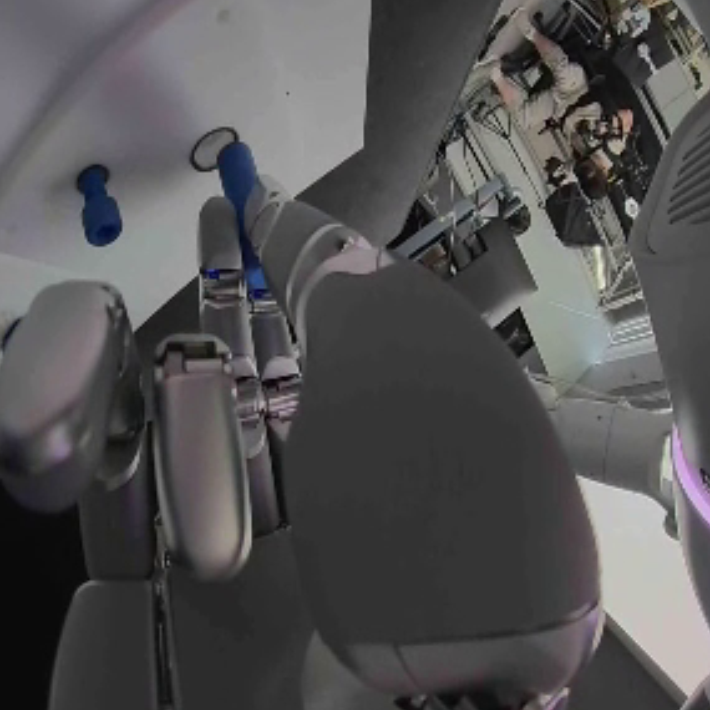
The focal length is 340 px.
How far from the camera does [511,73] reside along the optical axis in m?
2.036

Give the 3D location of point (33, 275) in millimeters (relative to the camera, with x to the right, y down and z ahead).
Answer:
(-134, -24, 99)

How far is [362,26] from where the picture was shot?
0.117 metres

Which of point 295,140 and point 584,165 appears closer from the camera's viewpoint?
point 295,140

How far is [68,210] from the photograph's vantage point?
88 millimetres

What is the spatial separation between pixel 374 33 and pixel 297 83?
0.145 feet

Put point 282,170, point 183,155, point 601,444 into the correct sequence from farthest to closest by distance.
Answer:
point 601,444, point 282,170, point 183,155

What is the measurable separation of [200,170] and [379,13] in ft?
0.321

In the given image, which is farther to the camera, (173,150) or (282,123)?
(282,123)

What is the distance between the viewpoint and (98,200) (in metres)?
0.083

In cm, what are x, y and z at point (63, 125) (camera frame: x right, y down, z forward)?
(-8.3, -5.2, 6.4)

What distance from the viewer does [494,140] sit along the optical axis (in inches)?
103.22

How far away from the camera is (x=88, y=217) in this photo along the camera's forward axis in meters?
0.081

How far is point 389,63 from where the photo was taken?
15.7 cm

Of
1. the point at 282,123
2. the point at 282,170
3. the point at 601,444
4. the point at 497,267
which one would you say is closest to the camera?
the point at 282,123

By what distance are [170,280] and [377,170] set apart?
0.630ft

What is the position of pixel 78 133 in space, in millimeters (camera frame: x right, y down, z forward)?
(-82, -52, 70)

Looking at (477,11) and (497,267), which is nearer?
(477,11)

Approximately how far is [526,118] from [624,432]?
8.307ft

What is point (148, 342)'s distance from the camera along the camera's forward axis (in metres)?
0.261

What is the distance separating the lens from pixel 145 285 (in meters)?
0.177

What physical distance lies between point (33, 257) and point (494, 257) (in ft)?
4.924
